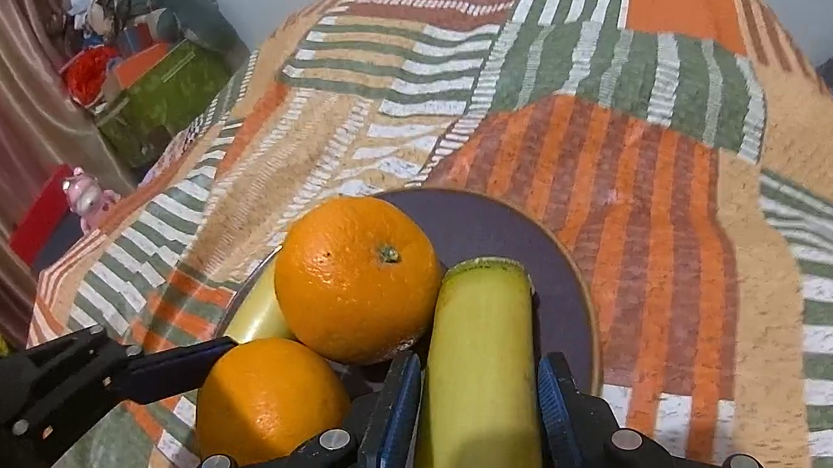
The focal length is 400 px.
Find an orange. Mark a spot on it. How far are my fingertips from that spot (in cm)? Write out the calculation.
Where the fingertips would meet: at (478, 378), depth ≈ 12.9 cm
Orange: at (355, 269), depth ≈ 13.1 cm
Forward = object depth - fingertip depth = 13.1 - 12.9 = 0.2 cm
Right of the fingertips ≈ -4.1 cm
Down from the fingertips ≈ -3.6 cm
Straight-line distance = √(forward² + right² + down²) = √(0.2² + (-4.1)² + (-3.6)²) = 5.5 cm
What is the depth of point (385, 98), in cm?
30.6
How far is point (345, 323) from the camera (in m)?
0.129
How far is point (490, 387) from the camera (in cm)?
10.8
